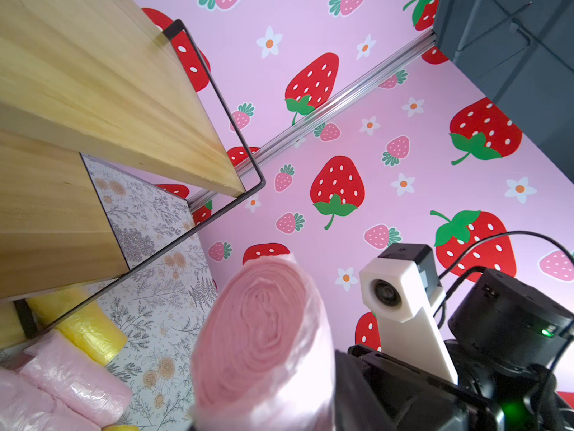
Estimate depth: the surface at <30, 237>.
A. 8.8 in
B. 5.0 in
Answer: A
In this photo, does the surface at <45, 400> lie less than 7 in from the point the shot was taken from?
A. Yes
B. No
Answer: B
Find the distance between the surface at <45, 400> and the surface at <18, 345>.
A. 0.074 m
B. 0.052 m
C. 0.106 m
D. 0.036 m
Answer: A
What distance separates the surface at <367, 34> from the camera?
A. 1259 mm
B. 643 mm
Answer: B
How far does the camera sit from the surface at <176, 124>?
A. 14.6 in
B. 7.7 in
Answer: B
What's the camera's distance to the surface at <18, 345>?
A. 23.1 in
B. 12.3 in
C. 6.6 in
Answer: B
